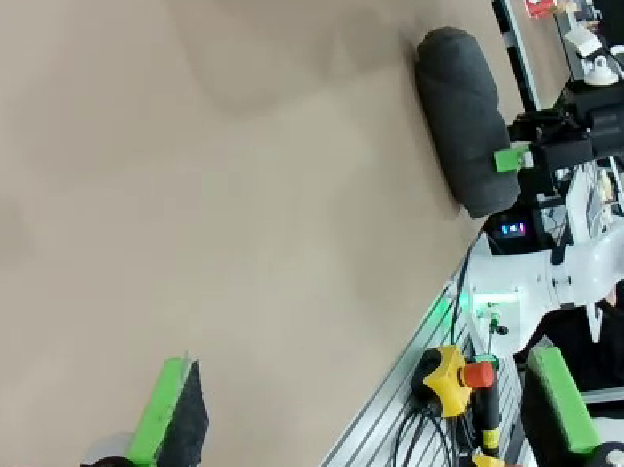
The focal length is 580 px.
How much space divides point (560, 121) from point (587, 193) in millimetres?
2012

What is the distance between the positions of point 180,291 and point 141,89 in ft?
0.356

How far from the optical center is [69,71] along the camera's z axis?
0.256 meters

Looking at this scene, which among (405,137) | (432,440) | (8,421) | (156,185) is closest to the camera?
(8,421)

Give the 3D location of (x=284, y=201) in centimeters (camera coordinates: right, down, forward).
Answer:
(-1.8, -2.1, 38.5)

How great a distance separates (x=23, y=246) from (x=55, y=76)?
82 millimetres

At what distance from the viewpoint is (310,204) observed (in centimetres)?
40.8

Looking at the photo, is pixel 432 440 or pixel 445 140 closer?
pixel 445 140

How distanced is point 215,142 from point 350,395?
0.202m

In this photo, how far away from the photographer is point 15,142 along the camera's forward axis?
228 millimetres

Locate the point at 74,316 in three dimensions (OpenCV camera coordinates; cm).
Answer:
(-10.5, 3.7, 24.1)

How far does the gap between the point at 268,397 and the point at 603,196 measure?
9.192ft

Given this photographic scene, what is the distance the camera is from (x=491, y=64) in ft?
3.085

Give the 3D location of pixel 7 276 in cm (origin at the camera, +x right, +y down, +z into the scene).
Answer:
(-12.5, 1.9, 21.7)

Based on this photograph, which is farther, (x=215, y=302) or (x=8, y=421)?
(x=215, y=302)

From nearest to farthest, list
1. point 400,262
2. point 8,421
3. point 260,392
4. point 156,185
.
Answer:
point 8,421
point 156,185
point 260,392
point 400,262

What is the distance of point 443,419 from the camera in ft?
2.790

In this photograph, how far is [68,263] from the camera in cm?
24.3

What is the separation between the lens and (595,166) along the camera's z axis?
99.36 inches

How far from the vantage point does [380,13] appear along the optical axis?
1.876ft

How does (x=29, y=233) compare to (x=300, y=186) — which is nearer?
(x=29, y=233)

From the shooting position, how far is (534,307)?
3.199 feet

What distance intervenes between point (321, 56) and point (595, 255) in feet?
2.254
